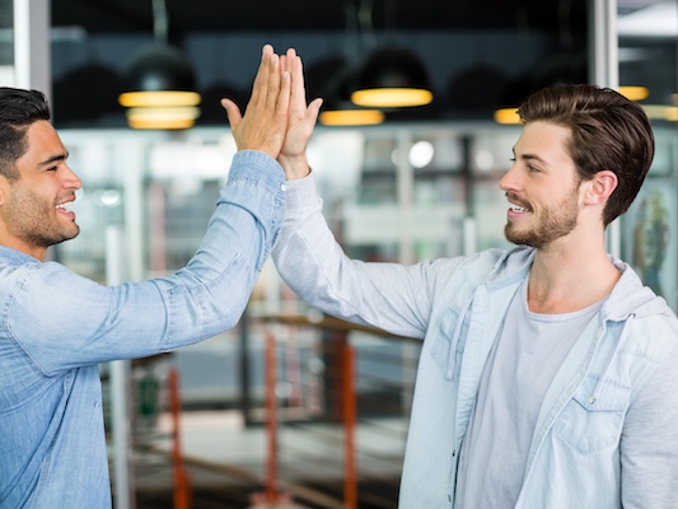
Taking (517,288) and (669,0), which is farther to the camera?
(669,0)

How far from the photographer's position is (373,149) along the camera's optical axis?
769 cm

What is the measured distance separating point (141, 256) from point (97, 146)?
928mm

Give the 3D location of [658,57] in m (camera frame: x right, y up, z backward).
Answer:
(0.90, 0.55, -2.75)

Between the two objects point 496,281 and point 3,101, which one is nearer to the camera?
point 3,101

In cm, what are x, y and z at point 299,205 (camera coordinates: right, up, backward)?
(-7, 9, -180)

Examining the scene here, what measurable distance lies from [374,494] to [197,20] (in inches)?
140

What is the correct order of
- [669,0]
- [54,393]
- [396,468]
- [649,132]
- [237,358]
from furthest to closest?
1. [237,358]
2. [396,468]
3. [669,0]
4. [649,132]
5. [54,393]

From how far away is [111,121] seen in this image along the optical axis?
7.31 m

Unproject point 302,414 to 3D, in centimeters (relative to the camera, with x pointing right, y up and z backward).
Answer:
(-29, -125, -754)

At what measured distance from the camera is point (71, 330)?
1.42m

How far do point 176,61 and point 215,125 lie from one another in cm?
231

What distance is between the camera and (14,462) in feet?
4.92

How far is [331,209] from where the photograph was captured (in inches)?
307

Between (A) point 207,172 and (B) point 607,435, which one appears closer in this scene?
(B) point 607,435

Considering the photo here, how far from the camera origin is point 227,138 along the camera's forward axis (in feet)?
24.8

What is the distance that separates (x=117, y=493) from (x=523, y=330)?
76.3 inches

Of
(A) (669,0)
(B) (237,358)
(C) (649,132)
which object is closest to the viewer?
(C) (649,132)

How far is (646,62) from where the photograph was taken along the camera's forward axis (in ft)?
9.16

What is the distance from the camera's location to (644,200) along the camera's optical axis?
2848mm

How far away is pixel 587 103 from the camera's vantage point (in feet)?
5.83

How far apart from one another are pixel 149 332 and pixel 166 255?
638cm

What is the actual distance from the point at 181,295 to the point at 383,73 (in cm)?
382
